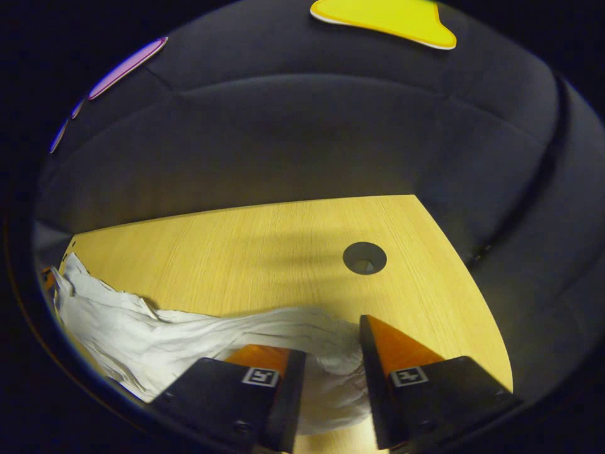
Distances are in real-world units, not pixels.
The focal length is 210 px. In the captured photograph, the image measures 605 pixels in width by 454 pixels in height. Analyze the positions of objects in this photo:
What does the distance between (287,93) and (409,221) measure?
296 mm

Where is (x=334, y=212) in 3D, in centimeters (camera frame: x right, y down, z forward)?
(5.7, -3.0, 35.0)

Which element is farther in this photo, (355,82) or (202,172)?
(202,172)

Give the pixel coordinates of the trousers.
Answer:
(137, 333)

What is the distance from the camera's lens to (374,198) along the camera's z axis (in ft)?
1.193

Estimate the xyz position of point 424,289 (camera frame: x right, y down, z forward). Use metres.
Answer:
(0.166, 0.099, 0.230)

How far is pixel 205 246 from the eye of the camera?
0.332m

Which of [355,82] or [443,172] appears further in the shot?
[443,172]

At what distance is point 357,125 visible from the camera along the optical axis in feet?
0.709

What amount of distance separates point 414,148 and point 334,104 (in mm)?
144

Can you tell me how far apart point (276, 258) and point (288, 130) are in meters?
0.203

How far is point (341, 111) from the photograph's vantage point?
198mm

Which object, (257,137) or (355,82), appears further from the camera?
(257,137)

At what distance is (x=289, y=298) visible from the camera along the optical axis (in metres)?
0.250

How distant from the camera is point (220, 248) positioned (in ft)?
1.068

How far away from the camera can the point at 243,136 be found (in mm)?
224

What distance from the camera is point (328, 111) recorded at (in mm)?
198
